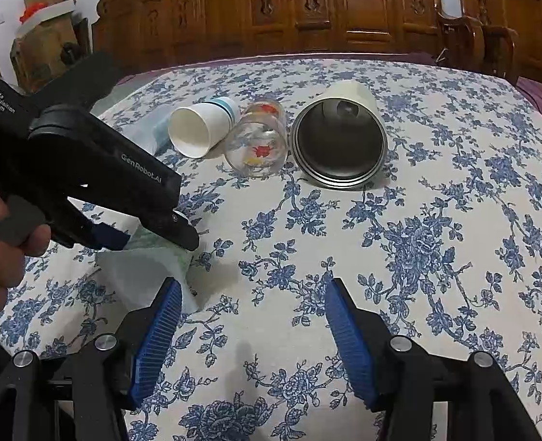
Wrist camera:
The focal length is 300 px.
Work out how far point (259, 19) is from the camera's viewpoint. Approximately 1.22 meters.
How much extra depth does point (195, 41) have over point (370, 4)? Approximately 0.37 meters.
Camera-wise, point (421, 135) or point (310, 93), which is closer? Point (421, 135).
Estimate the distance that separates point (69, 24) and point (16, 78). Approximately 0.56 meters.
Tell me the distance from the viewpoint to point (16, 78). Approximately 1.37 meters.
